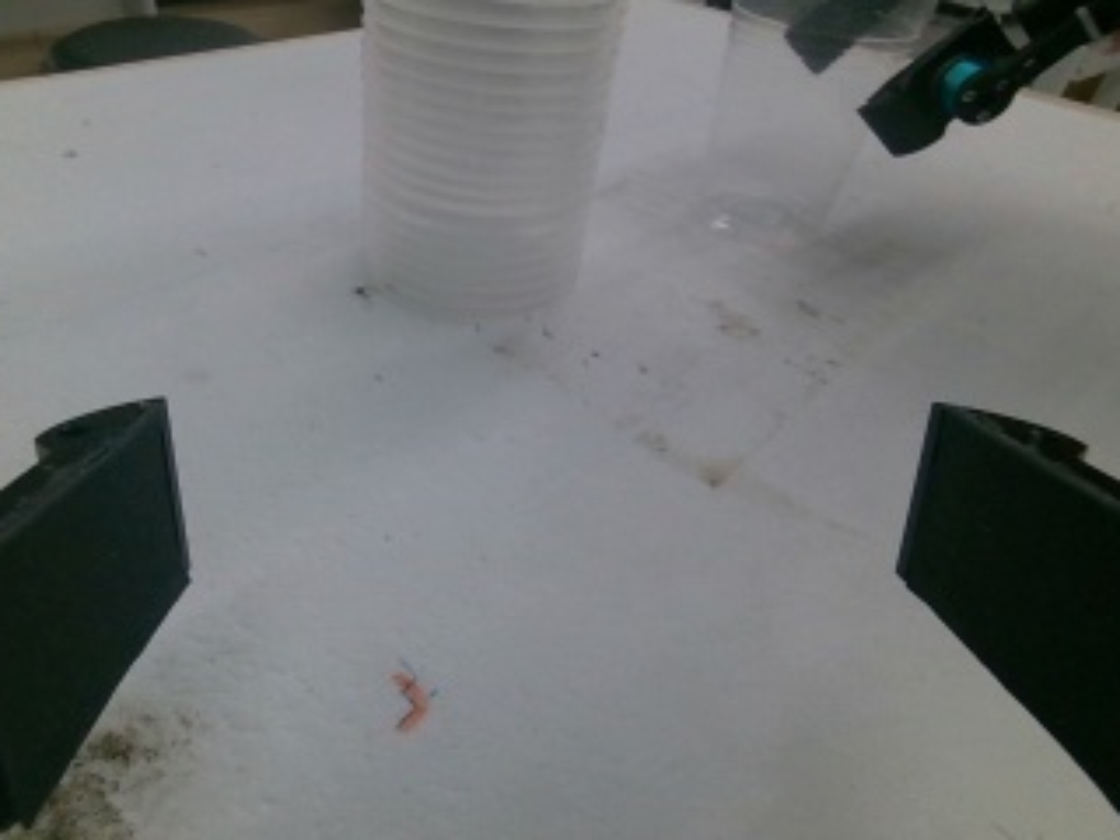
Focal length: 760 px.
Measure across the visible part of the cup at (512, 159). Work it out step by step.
True size ~ 6.5 cm
Edge pixels: (365, 159), (596, 159)
Size in the image = 596 - 365 = 231 px
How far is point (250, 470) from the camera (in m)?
0.174
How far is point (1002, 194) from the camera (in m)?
0.354
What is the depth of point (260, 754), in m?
0.125
